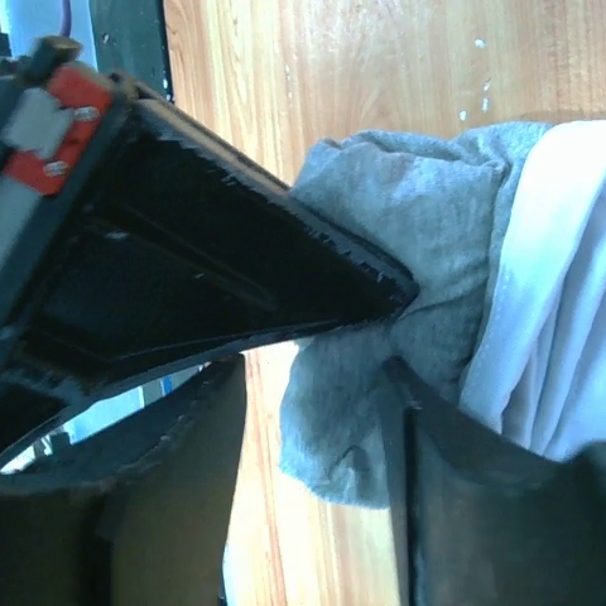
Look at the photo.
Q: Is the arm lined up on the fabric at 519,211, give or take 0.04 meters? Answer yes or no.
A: No.
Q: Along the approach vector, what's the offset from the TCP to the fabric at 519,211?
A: 0.006 meters.
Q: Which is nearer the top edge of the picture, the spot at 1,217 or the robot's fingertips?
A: The spot at 1,217.
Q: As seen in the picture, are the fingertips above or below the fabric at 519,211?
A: Below.
